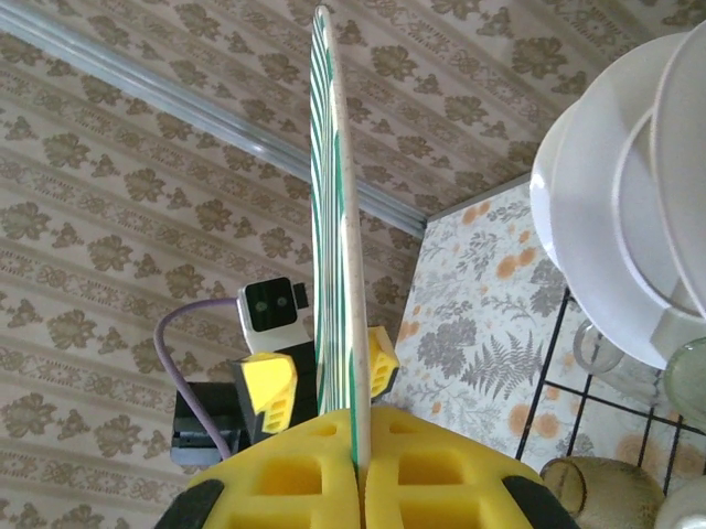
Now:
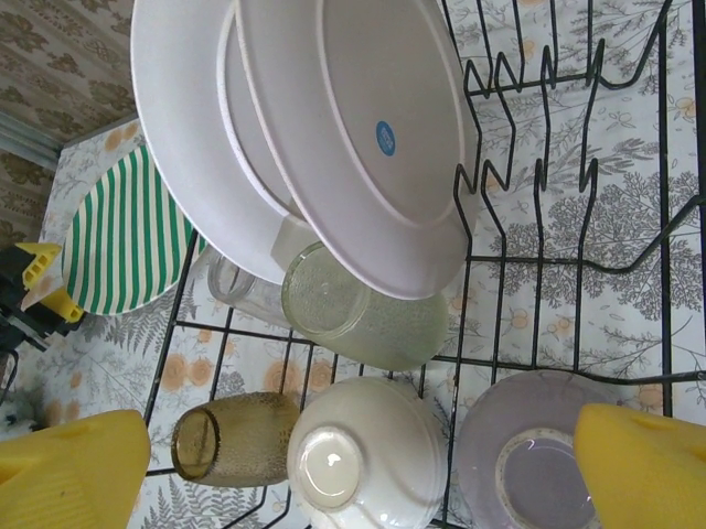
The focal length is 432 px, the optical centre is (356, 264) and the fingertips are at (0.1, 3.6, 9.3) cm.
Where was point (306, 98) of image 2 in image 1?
out of view
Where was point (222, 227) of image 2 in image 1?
[608, 315]
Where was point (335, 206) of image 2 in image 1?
out of view
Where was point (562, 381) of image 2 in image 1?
out of view
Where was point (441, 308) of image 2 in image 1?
out of view
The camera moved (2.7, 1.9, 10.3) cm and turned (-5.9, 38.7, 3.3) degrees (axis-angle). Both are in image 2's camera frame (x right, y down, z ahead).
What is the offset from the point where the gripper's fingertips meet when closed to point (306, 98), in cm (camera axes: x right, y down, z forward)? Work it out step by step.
In image 1: out of view, so can't triangulate
Depth by eye ~ 18.9 cm
Right of the camera = (x - centre x) * depth / focal length = (306 - 356) * 18.9 / 432 = -2.2 cm
Down from the camera = (y - centre y) * depth / focal length = (98 - 264) * 18.9 / 432 = -7.3 cm
From the fingertips = (right, down, depth) - fingertips = (-2.2, -7.3, 18.9) - (0.1, 3.6, 9.3) = (-2.3, -10.9, 9.6) cm
Between the fingers? no
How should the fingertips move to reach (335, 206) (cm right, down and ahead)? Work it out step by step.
In image 1: out of view, so can't triangulate
Depth by eye ~ 20.0 cm
Right of the camera = (x - centre x) * depth / focal length = (335 - 356) * 20.0 / 432 = -1.0 cm
Down from the camera = (y - centre y) * depth / focal length = (206 - 264) * 20.0 / 432 = -2.7 cm
From the fingertips = (right, down, depth) - fingertips = (-1.0, -2.7, 20.0) - (0.1, 3.6, 9.3) = (-1.1, -6.3, 10.7) cm
Between the fingers? no
